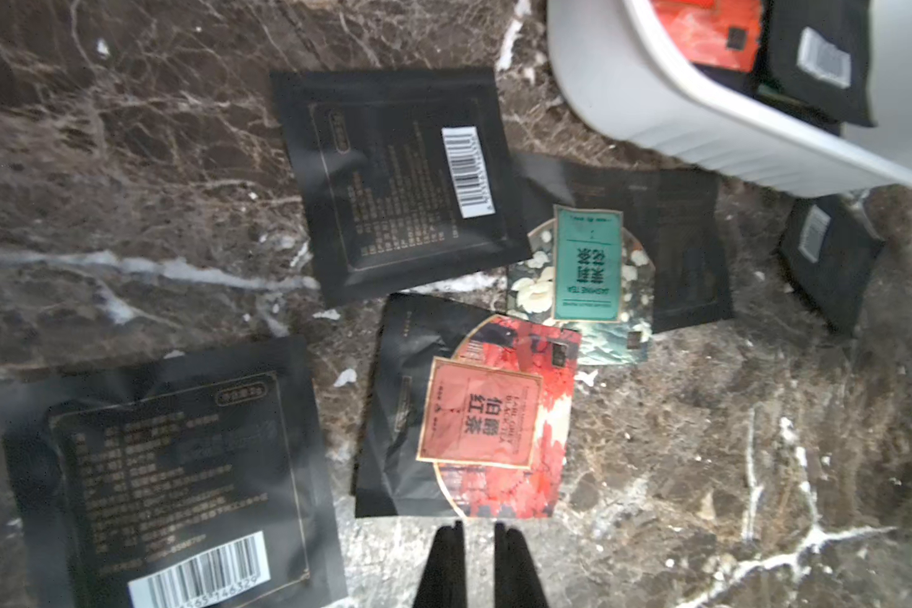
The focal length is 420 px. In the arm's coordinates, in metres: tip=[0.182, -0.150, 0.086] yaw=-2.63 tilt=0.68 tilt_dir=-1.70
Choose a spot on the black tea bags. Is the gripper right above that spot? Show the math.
Black tea bags: pixel (395, 182)
Going straight down, the gripper lands at: (412, 464)
Offset right in the picture ≈ -0.007 m
Offset up in the picture ≈ 0.100 m
Picture right, in the arm's axes = (cos(yaw), sin(yaw)) = (cos(-2.63), sin(-2.63)) = (-0.872, -0.490)
Picture up, in the arm's axes = (-sin(yaw), cos(yaw)) = (0.490, -0.872)
Move = offset right * picture right + offset up * picture up = -0.007 * (-0.872, -0.490) + 0.100 * (0.490, -0.872) = (0.055, -0.084) m
Target = tip + move = (0.182, -0.150) + (0.055, -0.084) = (0.237, -0.234) m
Distance to move = sqrt(0.055^2 + (-0.084)^2) = 0.100 m
Lined up (within 0.02 m)? 0.100 >= 0.02, so no
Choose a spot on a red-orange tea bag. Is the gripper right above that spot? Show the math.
Red-orange tea bag: pixel (487, 421)
Going straight down, the gripper lands at: (412, 464)
Offset right in the picture ≈ 0.032 m
Offset up in the picture ≈ 0.013 m
Picture right, in the arm's axes = (cos(yaw), sin(yaw)) = (cos(-2.63), sin(-2.63)) = (-0.872, -0.490)
Picture up, in the arm's axes = (-sin(yaw), cos(yaw)) = (0.490, -0.872)
Move = offset right * picture right + offset up * picture up = 0.032 * (-0.872, -0.490) + 0.013 * (0.490, -0.872) = (-0.022, -0.027) m
Target = tip + move = (0.182, -0.150) + (-0.022, -0.027) = (0.160, -0.177) m
Distance to move = sqrt((-0.022)^2 + (-0.027)^2) = 0.035 m
Lined up (within 0.02 m)? 0.035 >= 0.02, so no
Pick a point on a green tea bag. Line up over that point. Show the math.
Green tea bag: pixel (586, 266)
Going straight down, the gripper lands at: (412, 464)
Offset right in the picture ≈ 0.080 m
Offset up in the picture ≈ 0.075 m
Picture right, in the arm's axes = (cos(yaw), sin(yaw)) = (cos(-2.63), sin(-2.63)) = (-0.872, -0.490)
Picture up, in the arm's axes = (-sin(yaw), cos(yaw)) = (0.490, -0.872)
Move = offset right * picture right + offset up * picture up = 0.080 * (-0.872, -0.490) + 0.075 * (0.490, -0.872) = (-0.033, -0.105) m
Target = tip + move = (0.182, -0.150) + (-0.033, -0.105) = (0.149, -0.255) m
Distance to move = sqrt((-0.033)^2 + (-0.105)^2) = 0.110 m
Lined up before moving (within 0.02 m)? 0.110 >= 0.02, so no
